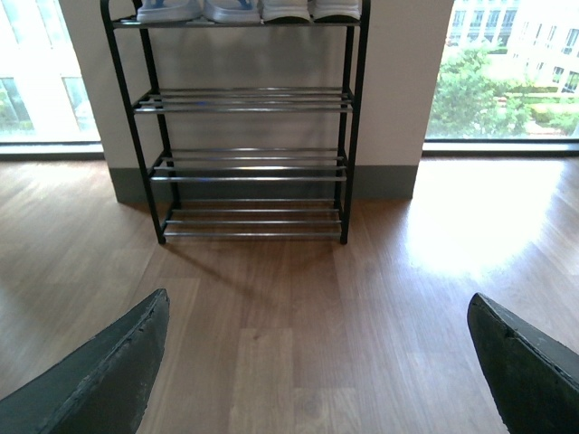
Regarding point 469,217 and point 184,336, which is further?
point 469,217

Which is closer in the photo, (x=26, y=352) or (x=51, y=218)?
(x=26, y=352)

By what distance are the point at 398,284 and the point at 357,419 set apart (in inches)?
14.17

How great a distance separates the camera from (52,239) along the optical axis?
1021 millimetres

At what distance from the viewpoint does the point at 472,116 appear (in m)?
1.52

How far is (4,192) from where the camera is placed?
126.9 cm

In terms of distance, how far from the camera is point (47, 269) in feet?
2.96

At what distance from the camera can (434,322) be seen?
77.5 cm

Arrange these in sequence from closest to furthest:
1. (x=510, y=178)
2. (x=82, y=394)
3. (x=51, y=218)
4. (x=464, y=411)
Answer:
(x=82, y=394), (x=464, y=411), (x=51, y=218), (x=510, y=178)

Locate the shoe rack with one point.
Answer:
[244,136]

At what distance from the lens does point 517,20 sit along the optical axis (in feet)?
4.37

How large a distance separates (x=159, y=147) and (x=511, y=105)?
1.41 meters

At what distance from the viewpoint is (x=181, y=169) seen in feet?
3.76

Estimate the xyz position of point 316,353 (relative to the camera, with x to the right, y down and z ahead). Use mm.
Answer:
(52, 263, 713)

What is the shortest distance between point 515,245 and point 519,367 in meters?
1.12

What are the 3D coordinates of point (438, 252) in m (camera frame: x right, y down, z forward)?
(0.409, 0.087, 0.990)

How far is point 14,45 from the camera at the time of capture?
1.34 m

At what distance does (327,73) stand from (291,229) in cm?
45.6
